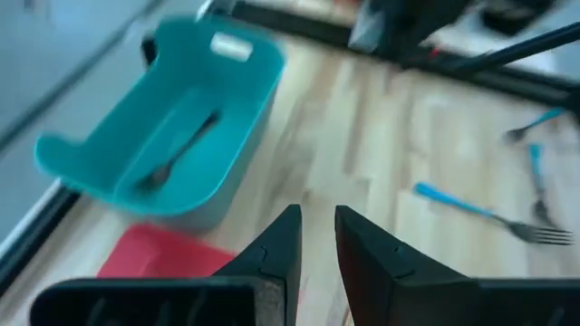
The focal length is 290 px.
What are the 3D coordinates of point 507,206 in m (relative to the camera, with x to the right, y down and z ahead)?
(0.318, 0.061, 0.429)

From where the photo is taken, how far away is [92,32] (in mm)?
1824

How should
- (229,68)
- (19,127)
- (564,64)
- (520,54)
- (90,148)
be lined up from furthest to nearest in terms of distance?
(19,127) > (564,64) > (520,54) > (229,68) > (90,148)

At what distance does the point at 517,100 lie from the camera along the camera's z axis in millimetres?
556

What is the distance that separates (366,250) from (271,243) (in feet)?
0.08

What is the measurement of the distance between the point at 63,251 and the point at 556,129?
2.578 feet

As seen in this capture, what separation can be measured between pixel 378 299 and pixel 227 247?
317 mm

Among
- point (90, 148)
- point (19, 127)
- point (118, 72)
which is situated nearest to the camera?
point (90, 148)

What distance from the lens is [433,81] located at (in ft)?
1.85

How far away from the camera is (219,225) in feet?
1.22

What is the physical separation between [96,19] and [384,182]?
7.395 feet

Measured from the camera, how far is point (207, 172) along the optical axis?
409mm

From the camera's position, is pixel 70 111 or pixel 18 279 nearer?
pixel 18 279

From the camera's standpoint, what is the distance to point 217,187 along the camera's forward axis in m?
0.27

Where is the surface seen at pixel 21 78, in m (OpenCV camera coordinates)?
(-1.465, -0.473, 1.570)

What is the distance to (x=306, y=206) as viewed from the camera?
15.71 inches

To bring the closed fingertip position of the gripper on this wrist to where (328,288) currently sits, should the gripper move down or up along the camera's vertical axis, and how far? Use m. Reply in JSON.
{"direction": "down", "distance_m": 0.126}

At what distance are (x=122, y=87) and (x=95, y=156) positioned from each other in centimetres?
150.4

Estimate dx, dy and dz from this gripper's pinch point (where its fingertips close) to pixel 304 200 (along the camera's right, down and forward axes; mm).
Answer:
(6, 29, 294)

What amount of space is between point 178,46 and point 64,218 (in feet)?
0.89

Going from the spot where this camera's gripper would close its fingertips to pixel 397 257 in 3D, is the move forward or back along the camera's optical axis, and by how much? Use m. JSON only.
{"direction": "back", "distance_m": 0.043}

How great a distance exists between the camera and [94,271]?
1.079ft

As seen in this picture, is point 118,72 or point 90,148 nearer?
point 90,148

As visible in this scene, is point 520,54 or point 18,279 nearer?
point 18,279

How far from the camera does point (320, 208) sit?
399 mm

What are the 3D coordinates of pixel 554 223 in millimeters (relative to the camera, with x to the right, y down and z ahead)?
(377, 83, 419)

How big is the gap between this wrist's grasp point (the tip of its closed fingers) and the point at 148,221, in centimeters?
23.8
